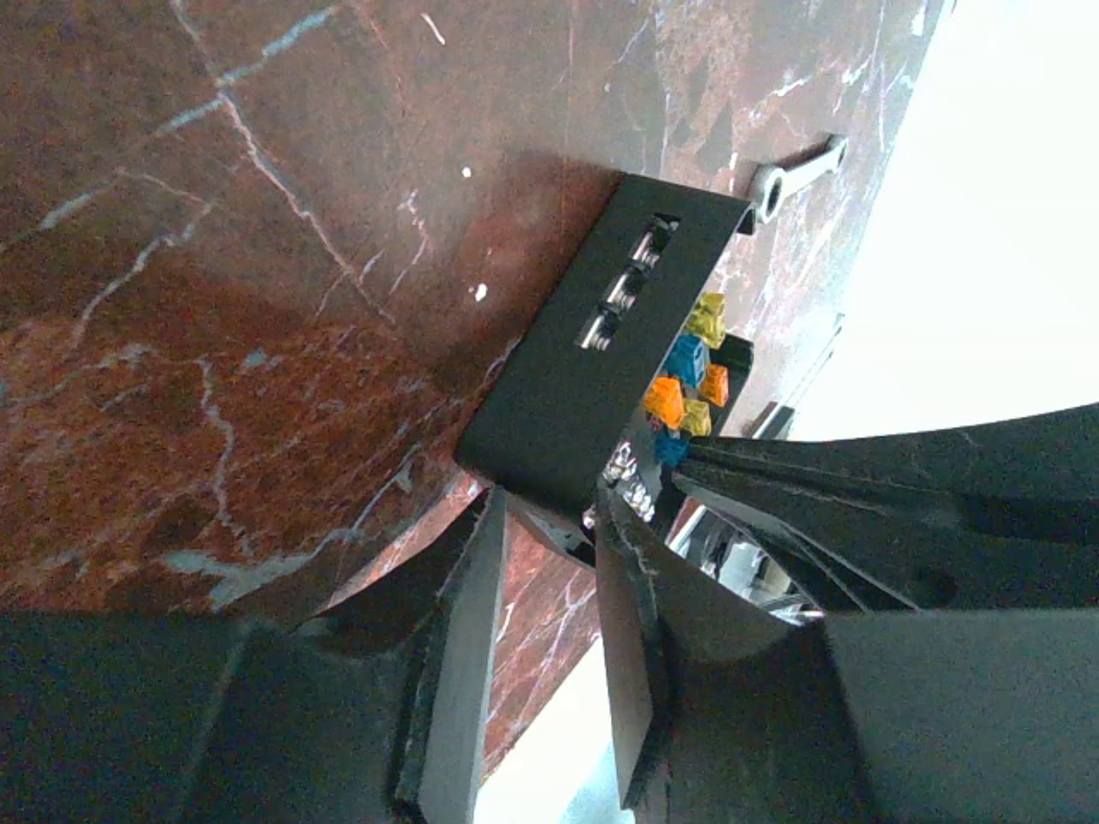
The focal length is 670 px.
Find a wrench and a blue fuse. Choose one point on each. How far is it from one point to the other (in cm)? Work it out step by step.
Wrench: pixel (773, 181), depth ≈ 25.7 cm
Blue fuse: pixel (689, 359), depth ≈ 16.1 cm
Gap across the image ≈ 9.3 cm
Depth gap = 25.7 − 16.1 = 9.6 cm
Distance = √(gap across the image² + depth gap²) = √(9.3² + 9.6²) = 13.4 cm
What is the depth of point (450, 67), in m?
0.104
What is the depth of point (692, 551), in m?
0.430
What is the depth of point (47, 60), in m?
0.061
